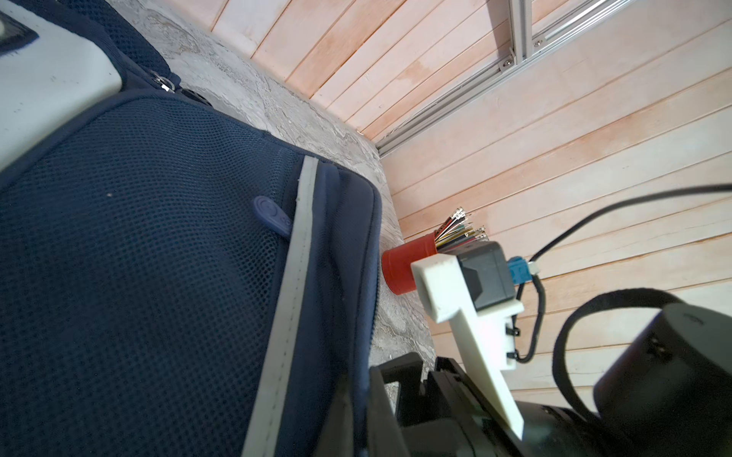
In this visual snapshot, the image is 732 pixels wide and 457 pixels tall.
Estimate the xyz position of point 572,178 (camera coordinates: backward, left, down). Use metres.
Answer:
(-0.535, -0.447, -0.112)

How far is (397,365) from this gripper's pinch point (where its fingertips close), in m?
0.097

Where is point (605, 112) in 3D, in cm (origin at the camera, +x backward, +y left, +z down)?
(-51.0, -49.2, -22.9)

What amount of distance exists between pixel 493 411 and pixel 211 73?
423mm

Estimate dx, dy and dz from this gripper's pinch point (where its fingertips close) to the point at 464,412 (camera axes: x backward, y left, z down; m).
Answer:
(-0.035, -0.054, 0.032)

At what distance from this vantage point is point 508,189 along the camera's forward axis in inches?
23.52

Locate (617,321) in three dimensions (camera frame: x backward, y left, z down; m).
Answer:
(-0.490, -0.496, 0.154)

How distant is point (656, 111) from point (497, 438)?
2.202ft

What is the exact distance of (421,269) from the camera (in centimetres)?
13.2

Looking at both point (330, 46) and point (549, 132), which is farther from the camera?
point (549, 132)

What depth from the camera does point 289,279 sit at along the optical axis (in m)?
0.118

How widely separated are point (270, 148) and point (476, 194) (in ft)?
1.903

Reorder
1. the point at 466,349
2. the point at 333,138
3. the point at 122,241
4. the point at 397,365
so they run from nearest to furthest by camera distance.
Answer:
1. the point at 122,241
2. the point at 466,349
3. the point at 397,365
4. the point at 333,138

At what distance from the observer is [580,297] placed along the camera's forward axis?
522 mm

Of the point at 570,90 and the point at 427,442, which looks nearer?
the point at 427,442

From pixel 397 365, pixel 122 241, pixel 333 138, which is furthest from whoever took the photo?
pixel 333 138

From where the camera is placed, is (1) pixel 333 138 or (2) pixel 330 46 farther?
(1) pixel 333 138

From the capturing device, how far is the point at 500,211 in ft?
1.982

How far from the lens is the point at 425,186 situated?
0.700 metres

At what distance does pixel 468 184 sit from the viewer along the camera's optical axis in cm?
64.2

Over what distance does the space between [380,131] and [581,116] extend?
0.443m

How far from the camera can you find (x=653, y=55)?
1.563 feet

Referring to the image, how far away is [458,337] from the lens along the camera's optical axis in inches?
5.59

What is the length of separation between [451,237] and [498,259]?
0.348 meters

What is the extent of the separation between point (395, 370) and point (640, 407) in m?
0.121

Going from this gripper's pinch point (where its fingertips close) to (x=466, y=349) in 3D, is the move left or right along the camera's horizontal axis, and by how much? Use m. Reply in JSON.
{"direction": "right", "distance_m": 0.059}

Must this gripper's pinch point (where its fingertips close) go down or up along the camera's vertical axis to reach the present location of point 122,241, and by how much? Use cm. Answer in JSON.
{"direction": "up", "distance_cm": 4.9}
